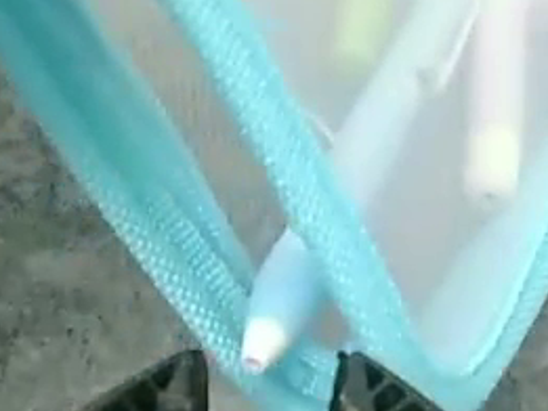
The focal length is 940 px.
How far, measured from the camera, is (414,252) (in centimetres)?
22.0

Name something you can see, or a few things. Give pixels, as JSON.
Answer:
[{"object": "zip", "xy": [204, 87]}]

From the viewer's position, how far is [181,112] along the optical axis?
23.8 cm

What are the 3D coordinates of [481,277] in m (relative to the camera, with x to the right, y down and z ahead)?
(0.047, 0.017, 0.215)

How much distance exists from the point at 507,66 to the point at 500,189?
31 millimetres

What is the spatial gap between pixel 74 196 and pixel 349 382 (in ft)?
0.40

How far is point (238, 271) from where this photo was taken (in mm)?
154

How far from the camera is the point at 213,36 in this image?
0.407 ft

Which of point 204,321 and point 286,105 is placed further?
point 204,321

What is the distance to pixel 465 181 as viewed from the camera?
220mm

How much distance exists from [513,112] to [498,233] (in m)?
0.03

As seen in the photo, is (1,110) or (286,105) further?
(1,110)

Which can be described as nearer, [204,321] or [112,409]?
[112,409]

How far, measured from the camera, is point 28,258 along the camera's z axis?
224mm

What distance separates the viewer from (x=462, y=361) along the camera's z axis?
0.20m

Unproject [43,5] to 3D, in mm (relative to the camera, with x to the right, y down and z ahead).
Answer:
(-36, -31, 150)

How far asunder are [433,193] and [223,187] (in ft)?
0.17

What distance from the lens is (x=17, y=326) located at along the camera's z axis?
220mm
